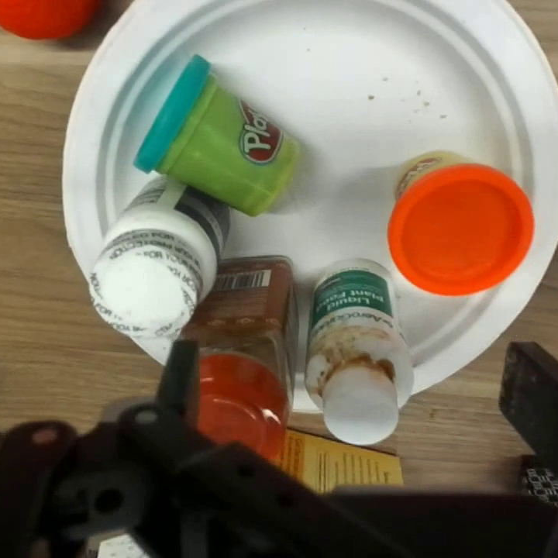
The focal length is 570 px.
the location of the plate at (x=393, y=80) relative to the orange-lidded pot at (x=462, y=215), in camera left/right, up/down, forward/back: 0.7 inches left, 2.4 inches up and 1.1 inches forward
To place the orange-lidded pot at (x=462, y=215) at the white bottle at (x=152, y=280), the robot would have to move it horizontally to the left in the image.
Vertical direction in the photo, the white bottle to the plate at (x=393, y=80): up.
